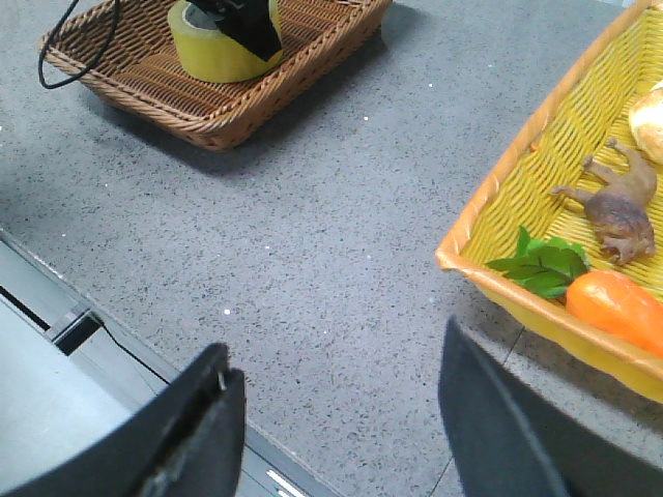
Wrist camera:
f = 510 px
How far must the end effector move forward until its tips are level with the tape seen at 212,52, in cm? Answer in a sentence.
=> Along where the gripper points, the separation between its tips and the tape seen at 212,52 is 42.8 cm.
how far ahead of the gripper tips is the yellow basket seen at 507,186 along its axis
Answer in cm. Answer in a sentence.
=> The forward offset of the yellow basket seen at 507,186 from the gripper's fingertips along the gripper's pointing direction is 24.1 cm.
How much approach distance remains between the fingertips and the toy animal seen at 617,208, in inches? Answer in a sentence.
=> The along-axis distance from the fingertips to the toy animal seen at 617,208 works out to 9.6 in.
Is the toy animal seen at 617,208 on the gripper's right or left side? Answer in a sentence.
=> With respect to the fingers, the toy animal seen at 617,208 is located on the right.
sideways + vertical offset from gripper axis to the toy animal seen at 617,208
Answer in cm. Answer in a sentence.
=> Aligning the claw with the toy animal seen at 617,208 in the tool frame takes 19.6 cm right and 3.6 cm down.
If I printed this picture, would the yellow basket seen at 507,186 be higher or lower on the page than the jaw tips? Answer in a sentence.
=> In the picture, the yellow basket seen at 507,186 appears higher than the jaw tips.
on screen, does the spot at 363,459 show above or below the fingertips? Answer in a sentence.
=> The spot at 363,459 appears below the fingertips in the image.
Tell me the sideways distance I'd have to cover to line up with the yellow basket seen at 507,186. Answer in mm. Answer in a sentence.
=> The side-to-side move that centers the gripper on the yellow basket seen at 507,186 is 117 mm right.
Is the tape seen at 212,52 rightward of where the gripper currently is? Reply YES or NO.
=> NO
